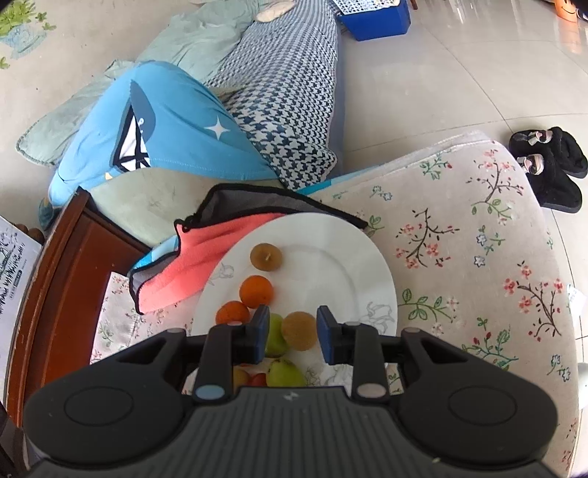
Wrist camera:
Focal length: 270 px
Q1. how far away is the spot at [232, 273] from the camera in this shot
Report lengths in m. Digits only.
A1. 0.280

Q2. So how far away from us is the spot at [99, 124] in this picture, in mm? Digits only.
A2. 252

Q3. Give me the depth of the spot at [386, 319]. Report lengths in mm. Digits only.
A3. 171

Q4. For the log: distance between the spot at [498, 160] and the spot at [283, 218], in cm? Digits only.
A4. 22.3

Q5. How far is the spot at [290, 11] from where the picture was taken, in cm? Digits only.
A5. 95.6

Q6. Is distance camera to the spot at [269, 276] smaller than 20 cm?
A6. No

